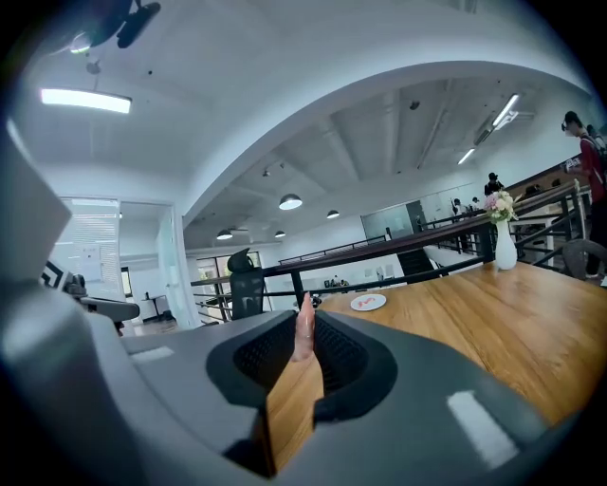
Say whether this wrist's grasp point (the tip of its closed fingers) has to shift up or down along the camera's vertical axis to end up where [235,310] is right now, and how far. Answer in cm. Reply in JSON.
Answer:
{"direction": "down", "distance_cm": 54.7}

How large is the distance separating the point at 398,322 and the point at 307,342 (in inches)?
17.24

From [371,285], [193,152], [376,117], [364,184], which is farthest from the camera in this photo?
[364,184]

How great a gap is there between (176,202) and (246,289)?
232.3 centimetres

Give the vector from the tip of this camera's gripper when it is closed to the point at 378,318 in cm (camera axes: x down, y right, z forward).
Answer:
(21.8, 25.8, 31.9)

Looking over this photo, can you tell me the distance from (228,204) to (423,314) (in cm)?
581.8

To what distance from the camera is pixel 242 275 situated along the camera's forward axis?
1.08 m

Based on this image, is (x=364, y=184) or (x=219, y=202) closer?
(x=219, y=202)

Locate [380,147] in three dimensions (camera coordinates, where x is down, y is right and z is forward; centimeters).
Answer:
(-283.2, 226.9, 359.0)

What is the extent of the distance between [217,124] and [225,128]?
36.9 centimetres

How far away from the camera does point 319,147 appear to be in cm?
335.1

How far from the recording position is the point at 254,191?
14.863 ft

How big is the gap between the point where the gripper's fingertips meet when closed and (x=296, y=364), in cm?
34.2

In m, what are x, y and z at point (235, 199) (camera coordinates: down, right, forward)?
(-1.463, -2.539, 4.702)

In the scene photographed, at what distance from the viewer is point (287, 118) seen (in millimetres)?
962

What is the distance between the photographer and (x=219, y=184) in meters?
1.60

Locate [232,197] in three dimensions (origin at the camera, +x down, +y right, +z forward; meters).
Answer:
(-1.484, -2.559, 4.522)

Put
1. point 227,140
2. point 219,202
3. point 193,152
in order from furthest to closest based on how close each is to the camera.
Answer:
point 219,202 → point 193,152 → point 227,140

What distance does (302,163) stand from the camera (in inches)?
153.48

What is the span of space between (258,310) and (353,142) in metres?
4.32

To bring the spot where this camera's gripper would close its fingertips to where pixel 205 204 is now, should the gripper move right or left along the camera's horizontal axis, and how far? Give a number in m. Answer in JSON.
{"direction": "left", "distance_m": 1.592}

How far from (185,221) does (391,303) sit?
3.24 meters

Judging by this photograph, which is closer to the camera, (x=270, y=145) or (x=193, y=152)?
(x=270, y=145)

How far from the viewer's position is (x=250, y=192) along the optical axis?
14.737 ft

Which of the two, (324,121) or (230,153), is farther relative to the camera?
(324,121)

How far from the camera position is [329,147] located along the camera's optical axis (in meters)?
3.41

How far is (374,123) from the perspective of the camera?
265.3 cm
